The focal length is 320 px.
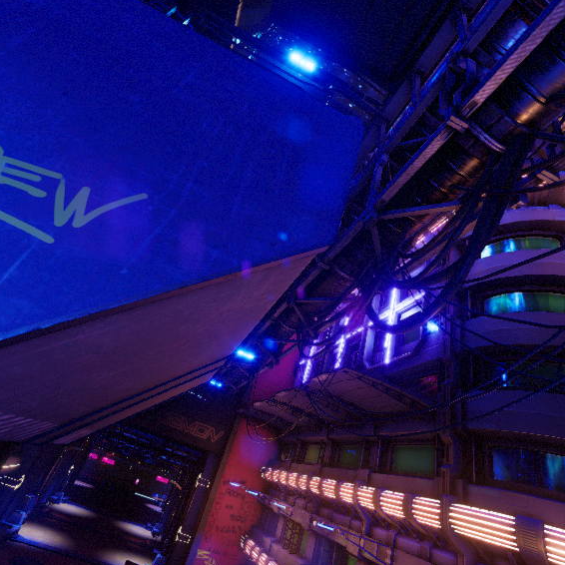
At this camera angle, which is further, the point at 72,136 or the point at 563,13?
the point at 563,13

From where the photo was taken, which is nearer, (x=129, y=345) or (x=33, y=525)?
(x=129, y=345)

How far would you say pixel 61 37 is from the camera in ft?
12.8

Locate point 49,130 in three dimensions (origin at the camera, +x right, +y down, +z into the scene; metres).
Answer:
(-2.43, -1.58, 3.28)

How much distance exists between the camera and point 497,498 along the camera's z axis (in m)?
9.46

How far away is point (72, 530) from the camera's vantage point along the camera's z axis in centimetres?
2836

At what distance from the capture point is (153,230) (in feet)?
10.5

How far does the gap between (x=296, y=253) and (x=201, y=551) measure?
93.6 ft

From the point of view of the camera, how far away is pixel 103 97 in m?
3.72

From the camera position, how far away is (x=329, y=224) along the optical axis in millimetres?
4089

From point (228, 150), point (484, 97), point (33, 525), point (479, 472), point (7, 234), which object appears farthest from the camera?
point (33, 525)

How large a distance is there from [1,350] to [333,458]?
19.9m

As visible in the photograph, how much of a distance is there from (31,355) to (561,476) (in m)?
13.3

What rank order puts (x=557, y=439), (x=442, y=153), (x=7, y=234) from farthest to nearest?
(x=557, y=439) > (x=442, y=153) > (x=7, y=234)

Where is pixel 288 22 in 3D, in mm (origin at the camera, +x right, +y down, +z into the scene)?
(175, -7358, 9043)

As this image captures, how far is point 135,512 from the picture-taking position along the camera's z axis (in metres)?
44.3

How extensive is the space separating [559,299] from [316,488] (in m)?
14.7

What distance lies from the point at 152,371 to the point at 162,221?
3.94m

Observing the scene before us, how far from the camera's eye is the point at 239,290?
413cm

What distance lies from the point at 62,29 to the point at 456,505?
46.2ft

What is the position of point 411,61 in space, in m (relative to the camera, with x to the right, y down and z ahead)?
(3.56, -6.11, 8.88)

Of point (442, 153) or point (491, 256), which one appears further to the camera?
point (491, 256)

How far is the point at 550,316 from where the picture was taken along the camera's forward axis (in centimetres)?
1146
